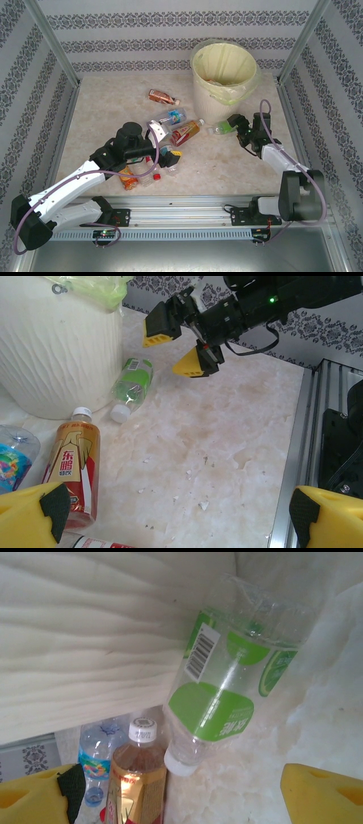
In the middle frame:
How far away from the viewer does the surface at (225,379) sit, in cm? approx. 52.6 cm
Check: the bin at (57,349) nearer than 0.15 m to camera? no
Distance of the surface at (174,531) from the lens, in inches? approx. 12.0 in
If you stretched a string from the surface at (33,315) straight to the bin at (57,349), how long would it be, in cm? approx. 5.1 cm
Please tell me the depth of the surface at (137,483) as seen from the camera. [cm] approx. 34.5 cm
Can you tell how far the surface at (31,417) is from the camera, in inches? approx. 16.0 in
